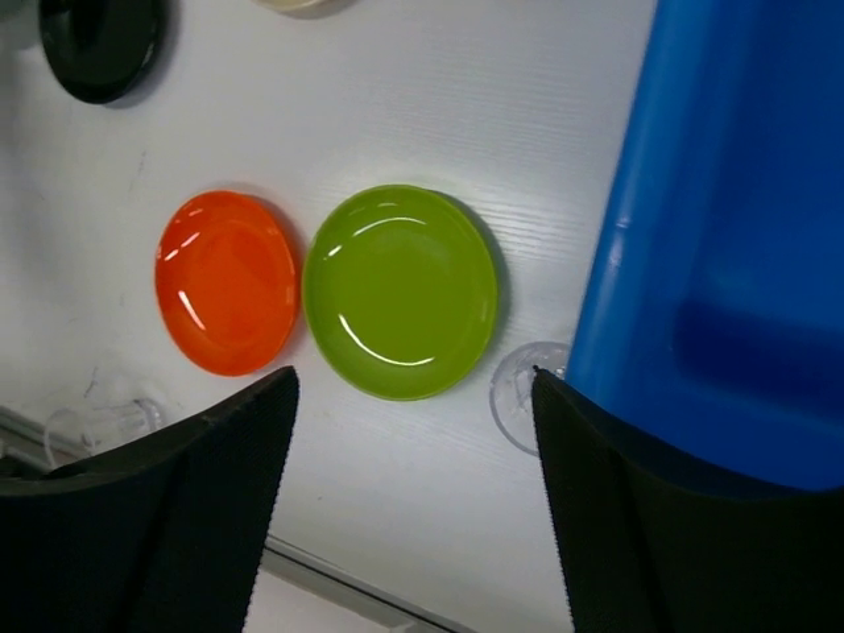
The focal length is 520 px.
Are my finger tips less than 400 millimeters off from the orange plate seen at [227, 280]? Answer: Yes.
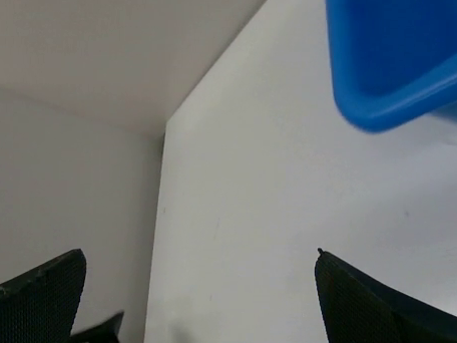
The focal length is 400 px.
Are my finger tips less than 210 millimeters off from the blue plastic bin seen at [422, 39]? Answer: No.
